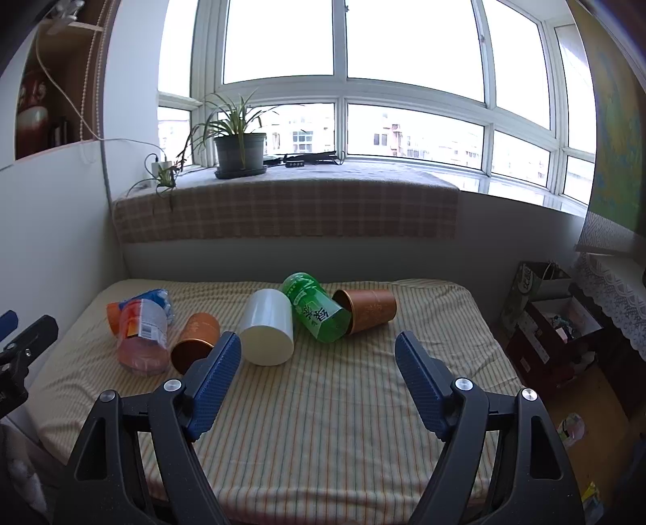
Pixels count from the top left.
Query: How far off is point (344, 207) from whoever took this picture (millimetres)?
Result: From where the picture was taken, point (344, 207) is about 526 mm away.
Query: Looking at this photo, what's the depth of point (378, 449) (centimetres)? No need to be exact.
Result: From the viewpoint of this photo, point (378, 449) is 20 cm away.
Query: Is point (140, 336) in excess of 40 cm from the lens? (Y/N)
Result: N
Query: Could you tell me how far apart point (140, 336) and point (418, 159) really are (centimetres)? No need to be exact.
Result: The Euclidean distance from point (140, 336) to point (418, 159) measures 138 cm.
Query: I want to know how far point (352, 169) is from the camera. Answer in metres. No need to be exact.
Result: The camera sees point (352, 169) at a depth of 0.66 m.
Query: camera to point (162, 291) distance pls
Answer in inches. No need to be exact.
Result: The distance between the lens and point (162, 291) is 14 in.
